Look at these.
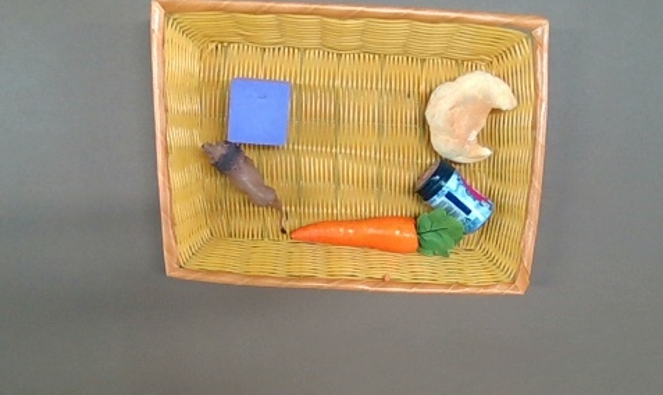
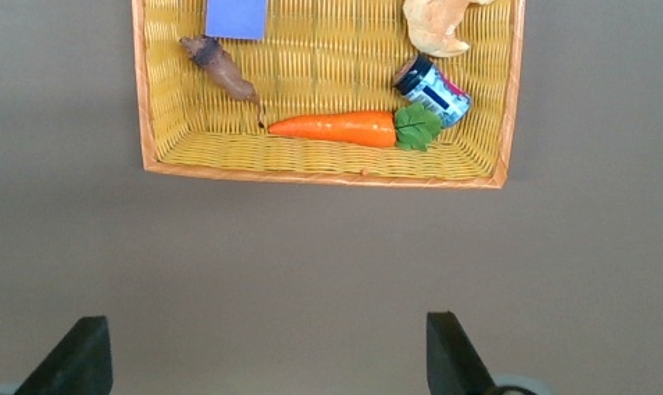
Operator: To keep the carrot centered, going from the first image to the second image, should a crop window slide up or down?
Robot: Up
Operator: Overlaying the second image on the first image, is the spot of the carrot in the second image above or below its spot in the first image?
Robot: Above
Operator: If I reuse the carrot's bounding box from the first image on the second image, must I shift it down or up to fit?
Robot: Up
